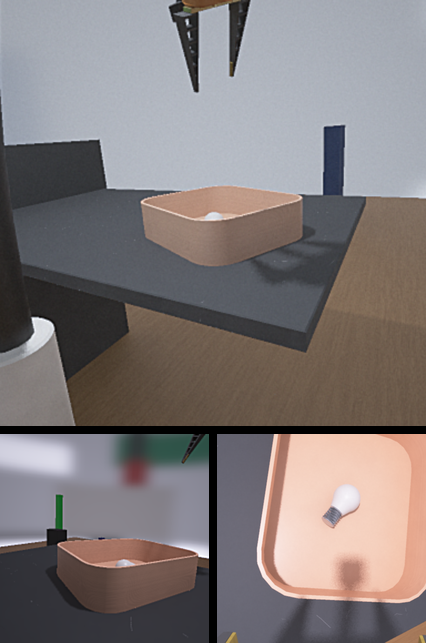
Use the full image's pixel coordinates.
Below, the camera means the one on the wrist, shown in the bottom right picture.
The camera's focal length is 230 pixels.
Fingertips to the bulb: how far (inches)? Tell me briefly.
Answer:
Estimated at 11.6 inches.
